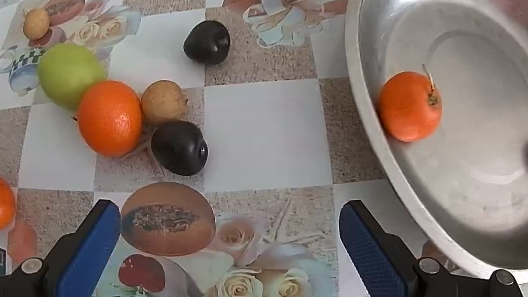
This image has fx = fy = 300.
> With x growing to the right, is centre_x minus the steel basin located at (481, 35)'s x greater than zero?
no
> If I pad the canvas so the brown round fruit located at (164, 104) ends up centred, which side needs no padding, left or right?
right
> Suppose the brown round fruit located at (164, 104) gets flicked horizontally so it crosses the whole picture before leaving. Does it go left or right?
right
